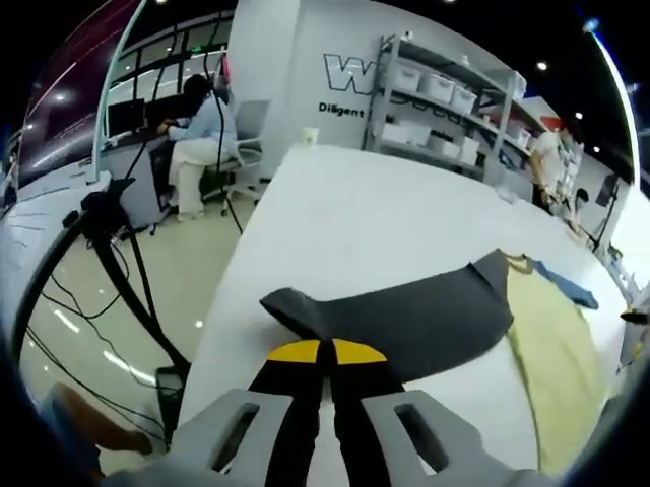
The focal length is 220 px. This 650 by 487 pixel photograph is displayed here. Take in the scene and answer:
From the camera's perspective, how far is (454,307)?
22.2 centimetres

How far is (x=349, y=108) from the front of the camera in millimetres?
2124

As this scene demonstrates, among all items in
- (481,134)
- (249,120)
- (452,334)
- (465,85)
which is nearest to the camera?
(452,334)

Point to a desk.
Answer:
[127,162]

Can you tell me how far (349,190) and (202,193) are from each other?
170.4 cm

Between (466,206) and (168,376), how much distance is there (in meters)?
1.307

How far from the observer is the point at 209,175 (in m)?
1.632

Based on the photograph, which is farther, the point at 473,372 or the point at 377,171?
the point at 377,171

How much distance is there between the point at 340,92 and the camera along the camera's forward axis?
201.2 cm

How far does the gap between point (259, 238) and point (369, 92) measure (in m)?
2.505

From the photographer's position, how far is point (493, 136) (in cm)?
217.2

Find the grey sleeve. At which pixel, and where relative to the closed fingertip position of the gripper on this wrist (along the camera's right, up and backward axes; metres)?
(406, 315), offset (0.085, -0.026, -0.087)

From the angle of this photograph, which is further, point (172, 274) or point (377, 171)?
point (172, 274)

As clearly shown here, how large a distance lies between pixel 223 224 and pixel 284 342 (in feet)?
5.397

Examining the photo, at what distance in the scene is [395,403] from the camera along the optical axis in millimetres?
51

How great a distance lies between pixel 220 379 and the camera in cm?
13.1

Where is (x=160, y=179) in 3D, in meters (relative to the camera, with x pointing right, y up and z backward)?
(-1.357, 0.516, -1.291)

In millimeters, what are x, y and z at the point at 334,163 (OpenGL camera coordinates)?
(17, 247, -641)

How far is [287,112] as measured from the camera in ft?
6.845
